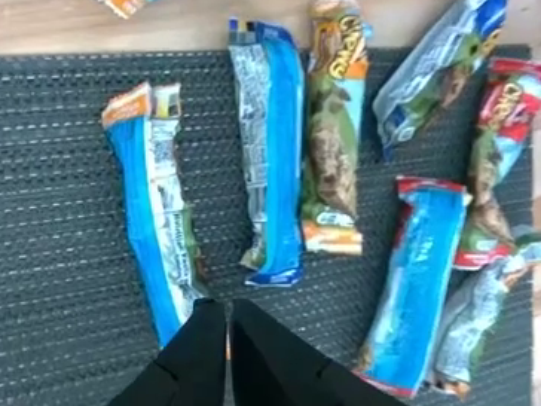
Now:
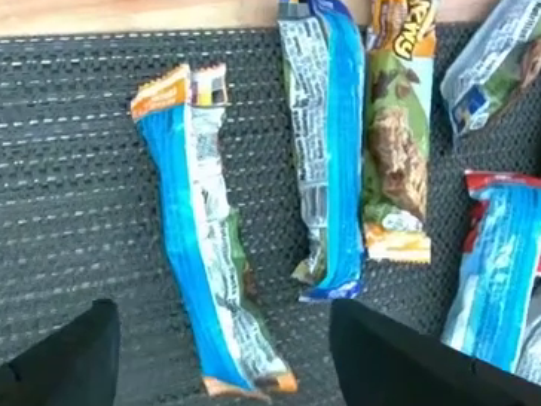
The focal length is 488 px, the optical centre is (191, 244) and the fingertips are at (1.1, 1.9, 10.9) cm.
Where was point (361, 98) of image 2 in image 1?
[300, 113]
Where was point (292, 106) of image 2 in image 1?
[241, 118]
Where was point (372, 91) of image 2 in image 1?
[311, 106]
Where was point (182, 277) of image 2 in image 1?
[141, 260]
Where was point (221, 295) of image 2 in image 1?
[174, 276]
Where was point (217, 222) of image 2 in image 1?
[172, 214]
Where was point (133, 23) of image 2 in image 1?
[105, 45]
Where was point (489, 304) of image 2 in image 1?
[411, 292]
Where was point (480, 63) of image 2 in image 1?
[408, 84]
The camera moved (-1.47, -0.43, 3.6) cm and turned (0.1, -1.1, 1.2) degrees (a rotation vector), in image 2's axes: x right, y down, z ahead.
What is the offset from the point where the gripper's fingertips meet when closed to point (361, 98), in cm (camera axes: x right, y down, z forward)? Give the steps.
Same point in image 1: (300, 113)
Lens distortion: small
With the camera's turn undone = (300, 113) rotated by (-0.1, 1.1, -1.2) degrees = (307, 111)
Shift in x = 307 − 361 = -54 px
Pixels from centre = 307 − 191 = 116 px
Depth = (focal length × move right − pixels from centre × move ahead) ÷ shift = (488 × (-1.47) − 116 × 3.6) ÷ (-54) = (-717.36 − 417.6) ÷ (-54) = -1134.96 ÷ (-54) = 21.0 cm
Right of the camera = (x − centre x) × depth ÷ focal length = (361 − 191) × 21.0 ÷ 488 = 7.3 cm
Down from the camera = (y − centre y) × depth ÷ focal length = (98 − 244) × 21.0 ÷ 488 = -6.3 cm
From the fingertips = (right, down, depth) − fingertips = (7.3, -6.3, 21.0) − (1.1, 1.9, 10.9) = (6.2, -8.2, 10.1) cm
Between the fingers? no
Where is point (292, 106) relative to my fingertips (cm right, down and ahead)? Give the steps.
Same point in image 1: (241, 118)
Lens distortion: small
With the camera's turn undone = (241, 118) rotated by (-0.1, 1.1, -1.2) degrees = (248, 118)
Shift in x = 248 − 292 = -44 px
Pixels from centre = 248 − 191 = 57 px
Depth = (focal length × move right − pixels from centre × move ahead) ÷ shift = (488 × (-1.47) − 57 × 3.6) ÷ (-44) = (-717.36 − 205.2) ÷ (-44) = -922.56 ÷ (-44) = 21.0 cm
Right of the camera = (x − centre x) × depth ÷ focal length = (292 − 191) × 21.0 ÷ 488 = 4.3 cm
Down from the camera = (y − centre y) × depth ÷ focal length = (106 − 244) × 21.0 ÷ 488 = -5.9 cm
From the fingertips = (right, down, depth) − fingertips = (4.3, -5.9, 21.0) − (1.1, 1.9, 10.9) = (3.2, -7.8, 10.1) cm
Between the fingers? no
